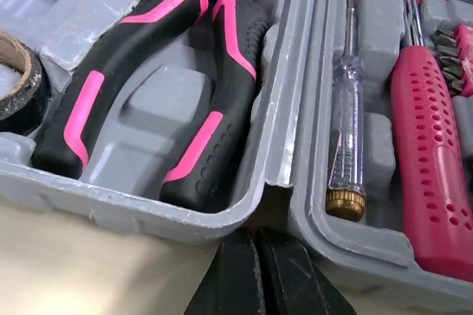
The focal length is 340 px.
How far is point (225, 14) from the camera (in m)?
0.12
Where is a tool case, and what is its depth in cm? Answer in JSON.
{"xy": [366, 257], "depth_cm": 8.2}
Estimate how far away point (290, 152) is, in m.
0.09
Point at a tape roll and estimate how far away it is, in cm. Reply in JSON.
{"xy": [18, 112], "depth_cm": 9.1}
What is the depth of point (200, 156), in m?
0.09
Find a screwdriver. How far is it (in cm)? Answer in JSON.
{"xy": [440, 227], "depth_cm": 9.1}
